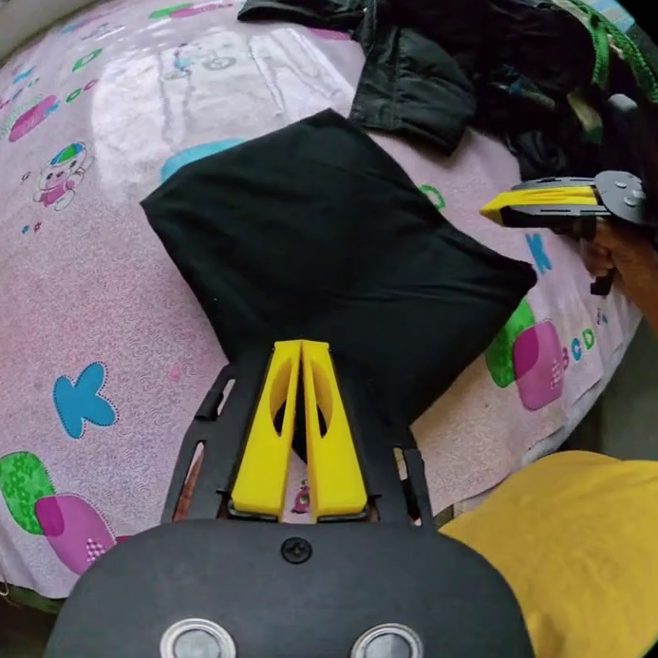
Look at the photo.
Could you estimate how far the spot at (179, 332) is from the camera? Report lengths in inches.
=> About 9.0 inches.
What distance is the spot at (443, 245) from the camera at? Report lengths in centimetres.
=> About 27.3 centimetres.
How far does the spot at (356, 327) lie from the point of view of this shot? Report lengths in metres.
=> About 0.228 metres.
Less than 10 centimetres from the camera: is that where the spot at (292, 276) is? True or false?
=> False.
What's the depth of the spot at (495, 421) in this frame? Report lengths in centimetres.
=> About 28.4 centimetres.
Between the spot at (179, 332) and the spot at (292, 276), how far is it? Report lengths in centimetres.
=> About 12.2 centimetres.
